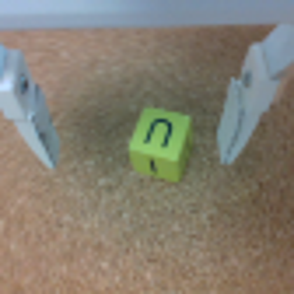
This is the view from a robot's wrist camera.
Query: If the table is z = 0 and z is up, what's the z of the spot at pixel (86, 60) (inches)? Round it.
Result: It's 0in up.
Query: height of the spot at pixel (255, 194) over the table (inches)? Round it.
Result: It's 0in up.
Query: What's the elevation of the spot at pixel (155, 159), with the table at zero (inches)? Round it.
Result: Its height is 1in.
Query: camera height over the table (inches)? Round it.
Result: It's 9in up.
